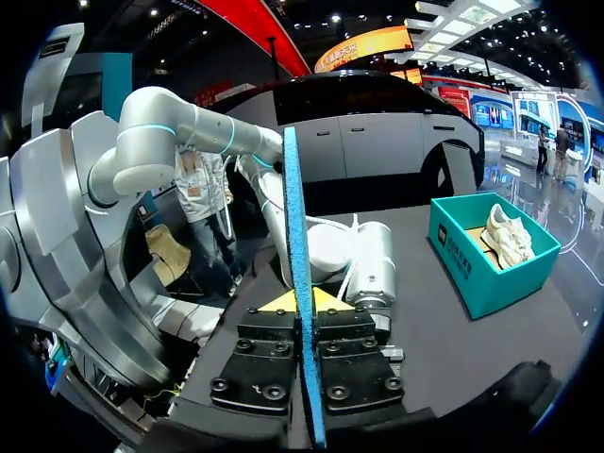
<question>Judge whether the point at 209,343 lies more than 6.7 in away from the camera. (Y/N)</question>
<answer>Y</answer>
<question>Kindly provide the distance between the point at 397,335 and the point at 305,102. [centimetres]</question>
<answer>It's about 255.6 cm.</answer>
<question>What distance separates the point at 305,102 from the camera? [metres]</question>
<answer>Close to 2.233 m.</answer>
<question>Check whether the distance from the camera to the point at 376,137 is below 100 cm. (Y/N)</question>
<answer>N</answer>
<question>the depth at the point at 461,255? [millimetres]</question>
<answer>358 mm, roughly.</answer>
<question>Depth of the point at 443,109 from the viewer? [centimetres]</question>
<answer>Its depth is about 185.3 cm.</answer>
